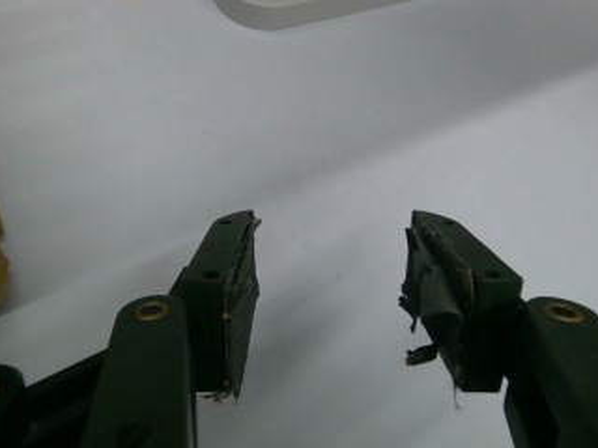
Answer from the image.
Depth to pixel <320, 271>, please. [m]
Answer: Maybe 0.137 metres.
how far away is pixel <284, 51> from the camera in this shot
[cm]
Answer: 18.0 centimetres, roughly.
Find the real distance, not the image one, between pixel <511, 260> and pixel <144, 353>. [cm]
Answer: That's roughly 13.9 centimetres.
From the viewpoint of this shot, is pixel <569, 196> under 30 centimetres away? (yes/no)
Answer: yes
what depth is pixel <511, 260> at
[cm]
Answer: Depth: 15.3 centimetres.
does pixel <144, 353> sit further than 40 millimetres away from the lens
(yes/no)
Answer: yes
